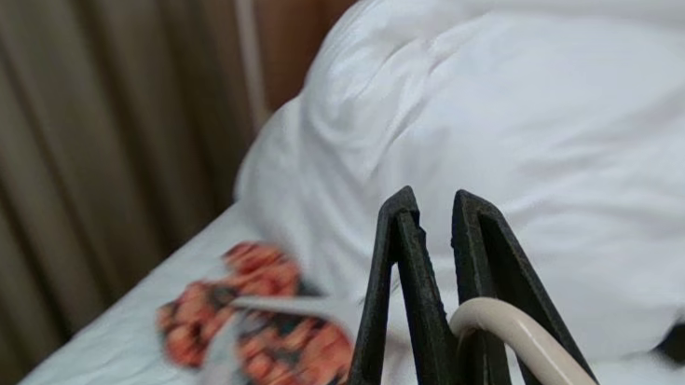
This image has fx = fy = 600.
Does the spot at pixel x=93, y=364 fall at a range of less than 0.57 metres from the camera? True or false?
False
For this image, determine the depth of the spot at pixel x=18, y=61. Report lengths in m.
Approx. 1.539 metres
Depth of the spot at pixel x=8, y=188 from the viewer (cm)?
Approx. 152.7 centimetres
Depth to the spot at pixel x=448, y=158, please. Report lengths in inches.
Approx. 33.4 inches
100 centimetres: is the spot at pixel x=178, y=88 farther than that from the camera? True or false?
True
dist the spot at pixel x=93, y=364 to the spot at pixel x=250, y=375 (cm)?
Approx. 29.7 centimetres
